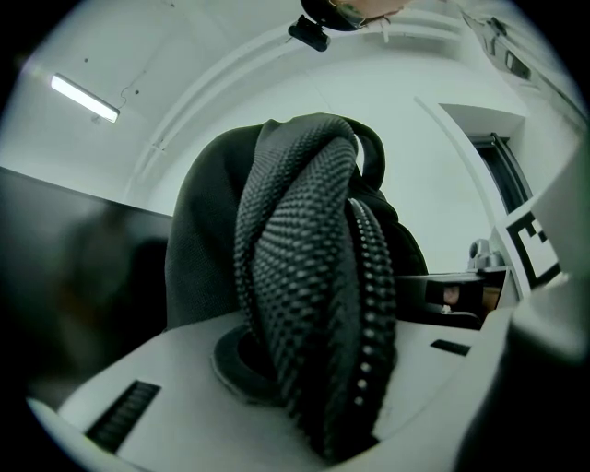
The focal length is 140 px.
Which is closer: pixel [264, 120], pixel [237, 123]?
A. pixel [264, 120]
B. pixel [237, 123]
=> A.
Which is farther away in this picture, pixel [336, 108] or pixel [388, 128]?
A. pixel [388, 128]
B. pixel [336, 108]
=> B.
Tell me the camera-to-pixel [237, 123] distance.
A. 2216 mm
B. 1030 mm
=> B.
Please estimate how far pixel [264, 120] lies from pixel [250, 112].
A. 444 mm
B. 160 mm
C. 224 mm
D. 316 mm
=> D.
